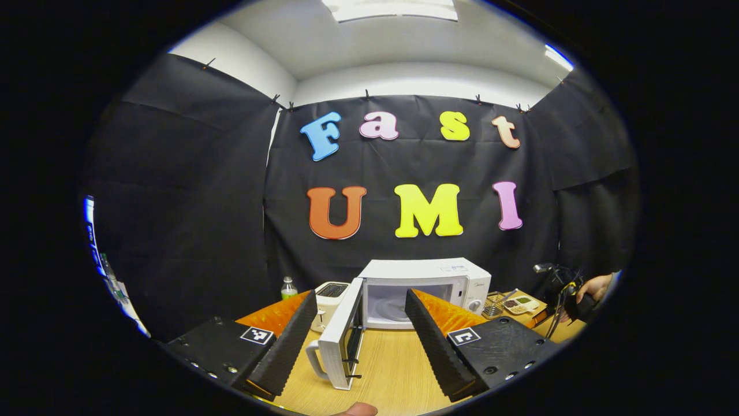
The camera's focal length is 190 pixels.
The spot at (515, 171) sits 79.3 centimeters from the camera.
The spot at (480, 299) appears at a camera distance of 41.2 centimeters.
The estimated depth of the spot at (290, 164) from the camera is 100.3 centimeters.
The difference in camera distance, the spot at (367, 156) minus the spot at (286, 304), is 85.3 centimeters.
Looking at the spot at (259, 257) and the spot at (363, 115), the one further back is the spot at (363, 115).
